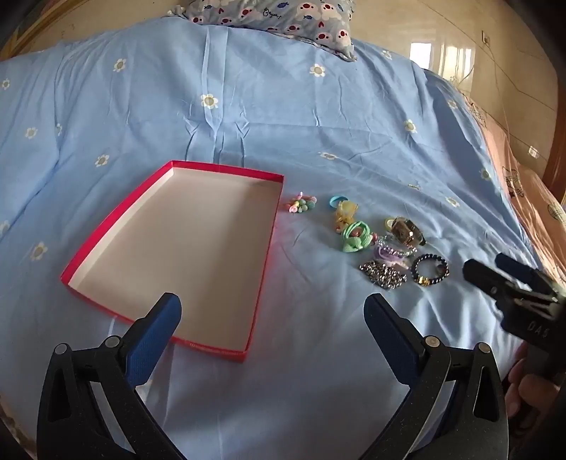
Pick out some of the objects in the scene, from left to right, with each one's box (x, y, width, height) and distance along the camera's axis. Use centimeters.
1. red and white box: [61, 161, 223, 201], 26.4 cm
2. colorful bead bracelet: [286, 192, 31, 21], 32.9 cm
3. blue ring: [329, 196, 19, 13], 34.8 cm
4. green hair tie: [342, 221, 30, 31], 25.4 cm
5. purple hair tie: [374, 246, 34, 23], 24.6 cm
6. black bead bracelet: [411, 254, 39, 33], 23.1 cm

